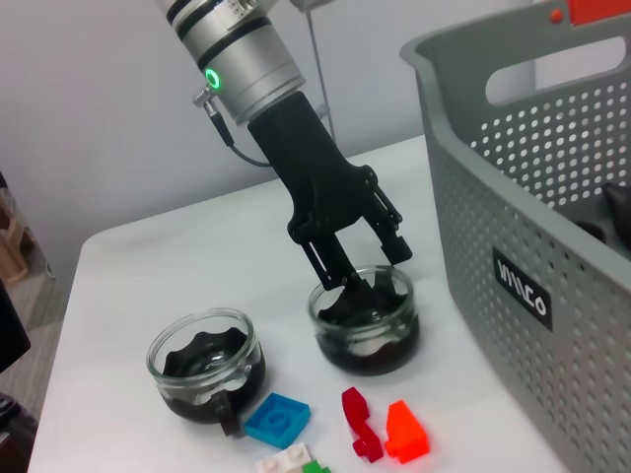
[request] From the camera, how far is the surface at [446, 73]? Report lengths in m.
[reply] Depth: 0.420m.
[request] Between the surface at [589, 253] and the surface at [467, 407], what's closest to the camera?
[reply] Pretty sure it's the surface at [589, 253].
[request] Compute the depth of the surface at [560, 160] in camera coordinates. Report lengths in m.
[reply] I'd say 0.477m.
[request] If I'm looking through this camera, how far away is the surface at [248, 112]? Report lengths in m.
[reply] About 0.388m.
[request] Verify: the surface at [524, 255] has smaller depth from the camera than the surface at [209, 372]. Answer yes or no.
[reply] yes
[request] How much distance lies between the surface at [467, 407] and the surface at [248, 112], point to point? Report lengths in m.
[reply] 0.231m or so.
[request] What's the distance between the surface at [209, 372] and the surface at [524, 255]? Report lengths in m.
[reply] Somewhere around 0.205m.
